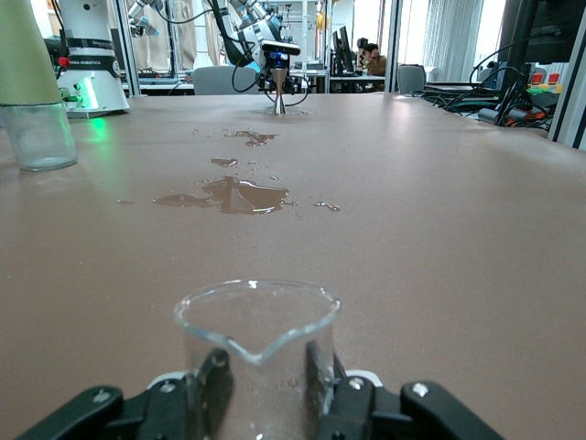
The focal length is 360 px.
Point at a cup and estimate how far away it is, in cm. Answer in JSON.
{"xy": [39, 130], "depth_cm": 46.8}
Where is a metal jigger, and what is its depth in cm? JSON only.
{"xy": [279, 73], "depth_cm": 90.1}
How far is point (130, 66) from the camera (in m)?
1.588
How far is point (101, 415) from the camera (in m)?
0.101
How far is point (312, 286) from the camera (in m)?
0.232
